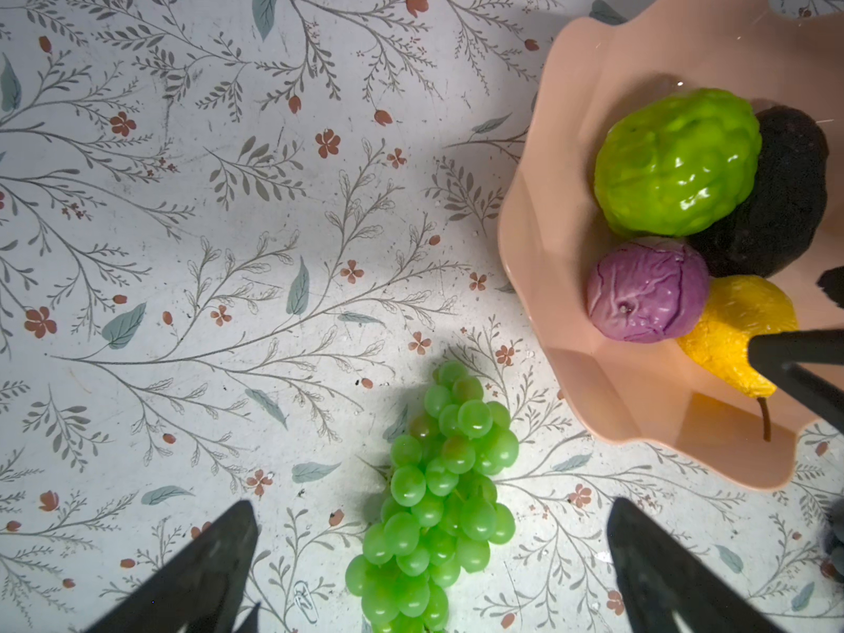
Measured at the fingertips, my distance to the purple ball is 0.156 meters.
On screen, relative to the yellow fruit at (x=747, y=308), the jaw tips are lower.
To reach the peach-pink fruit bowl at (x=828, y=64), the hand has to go right.
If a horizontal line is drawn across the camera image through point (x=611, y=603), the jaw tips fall above it.
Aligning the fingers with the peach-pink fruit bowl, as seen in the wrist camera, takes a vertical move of 0.116 meters up.
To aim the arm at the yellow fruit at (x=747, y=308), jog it 0.167 meters to the right and 0.009 meters up.
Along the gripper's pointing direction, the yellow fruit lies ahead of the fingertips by 0.104 meters.
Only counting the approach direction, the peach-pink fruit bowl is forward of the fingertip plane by 0.170 meters.
